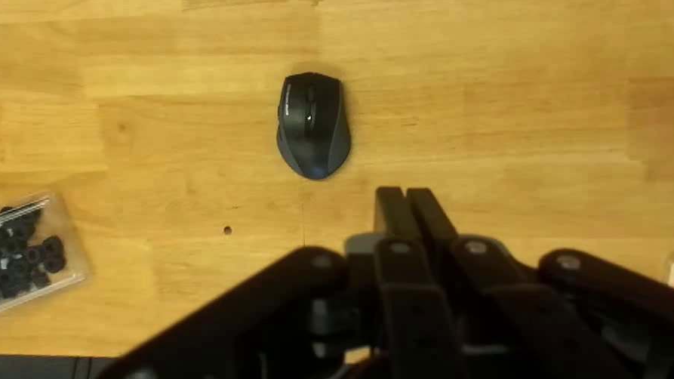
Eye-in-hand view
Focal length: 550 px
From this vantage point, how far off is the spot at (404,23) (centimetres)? 51.1
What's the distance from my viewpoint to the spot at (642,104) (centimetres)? 52.0
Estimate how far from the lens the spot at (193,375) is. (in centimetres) 8.8
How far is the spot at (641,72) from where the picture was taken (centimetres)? 51.2
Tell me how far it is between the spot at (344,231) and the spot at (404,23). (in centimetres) 21.3
